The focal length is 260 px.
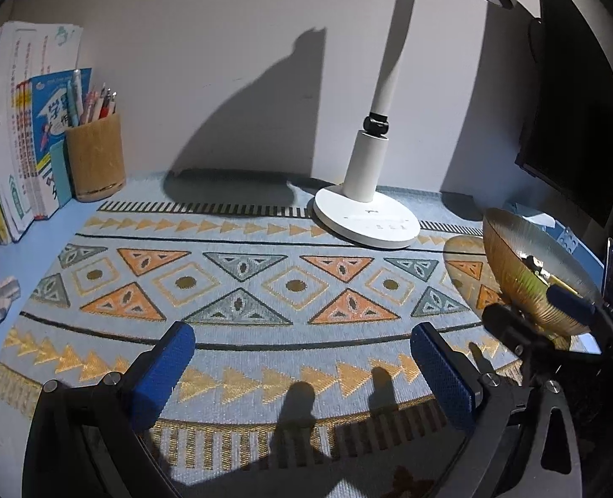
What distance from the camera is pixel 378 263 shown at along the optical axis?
0.282 meters

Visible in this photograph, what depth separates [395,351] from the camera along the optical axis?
188 mm

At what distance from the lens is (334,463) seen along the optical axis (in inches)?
4.39

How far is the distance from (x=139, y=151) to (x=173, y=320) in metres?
0.323

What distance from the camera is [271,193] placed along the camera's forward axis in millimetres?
379

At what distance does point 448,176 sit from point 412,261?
276 millimetres

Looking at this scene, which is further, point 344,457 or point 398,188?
point 398,188

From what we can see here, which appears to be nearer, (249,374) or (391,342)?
(249,374)

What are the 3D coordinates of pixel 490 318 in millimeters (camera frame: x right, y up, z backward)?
(105, -40, -116)

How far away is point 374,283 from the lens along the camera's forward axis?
0.830ft

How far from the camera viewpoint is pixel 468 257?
0.336m

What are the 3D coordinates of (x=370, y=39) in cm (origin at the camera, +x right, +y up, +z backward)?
(10.0, 32.1, -29.1)

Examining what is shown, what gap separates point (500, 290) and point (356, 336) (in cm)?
24.4

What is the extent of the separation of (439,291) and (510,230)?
0.812 feet

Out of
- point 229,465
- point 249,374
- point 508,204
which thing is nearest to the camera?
point 229,465

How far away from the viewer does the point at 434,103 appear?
36.2 cm

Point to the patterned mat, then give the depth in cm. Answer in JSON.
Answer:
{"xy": [241, 288], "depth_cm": 21.7}

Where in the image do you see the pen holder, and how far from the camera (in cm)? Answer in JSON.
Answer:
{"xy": [96, 158], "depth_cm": 26.1}

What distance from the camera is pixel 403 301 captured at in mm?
238
